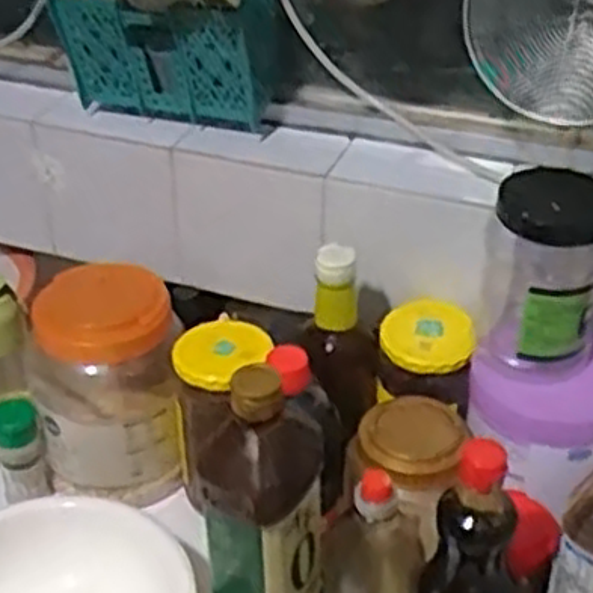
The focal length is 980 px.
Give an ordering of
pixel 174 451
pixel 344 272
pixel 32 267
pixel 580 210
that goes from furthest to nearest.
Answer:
pixel 32 267, pixel 174 451, pixel 344 272, pixel 580 210

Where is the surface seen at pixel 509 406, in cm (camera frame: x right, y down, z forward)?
(16.8, 8.7, 76.8)

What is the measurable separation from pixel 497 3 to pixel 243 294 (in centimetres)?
37.1

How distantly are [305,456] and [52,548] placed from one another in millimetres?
254

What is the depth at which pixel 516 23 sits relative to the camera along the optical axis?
2.540 feet

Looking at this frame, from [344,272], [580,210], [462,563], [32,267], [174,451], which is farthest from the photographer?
[32,267]

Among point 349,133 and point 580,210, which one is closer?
point 580,210

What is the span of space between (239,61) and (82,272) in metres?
0.239

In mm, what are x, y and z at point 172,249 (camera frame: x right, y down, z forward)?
(-121, -46, 962)

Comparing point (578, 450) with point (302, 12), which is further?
point (302, 12)

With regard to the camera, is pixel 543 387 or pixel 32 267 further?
pixel 32 267

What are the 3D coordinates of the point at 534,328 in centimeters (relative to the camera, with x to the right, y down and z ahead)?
(17.9, 2.4, 73.2)

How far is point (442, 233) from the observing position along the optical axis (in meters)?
0.863

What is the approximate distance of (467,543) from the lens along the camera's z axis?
2.081 feet

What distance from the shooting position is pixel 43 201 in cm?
99.0

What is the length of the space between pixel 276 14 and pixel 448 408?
0.386m

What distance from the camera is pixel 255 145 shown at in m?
0.897

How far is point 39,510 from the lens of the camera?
2.641ft

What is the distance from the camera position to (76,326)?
823mm

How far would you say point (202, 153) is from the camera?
2.965 ft

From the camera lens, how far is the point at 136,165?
0.923m

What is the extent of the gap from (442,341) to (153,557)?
29.9 centimetres

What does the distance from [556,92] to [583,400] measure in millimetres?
235
